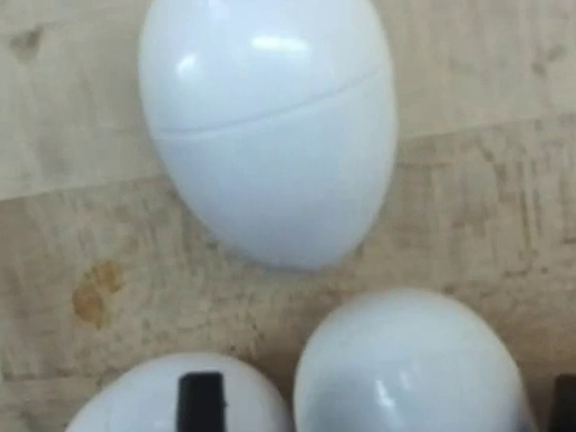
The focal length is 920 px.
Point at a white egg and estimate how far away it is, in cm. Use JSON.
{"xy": [265, 55], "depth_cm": 15.3}
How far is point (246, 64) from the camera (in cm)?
15.3
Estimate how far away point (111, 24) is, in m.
0.19
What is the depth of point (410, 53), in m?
0.18
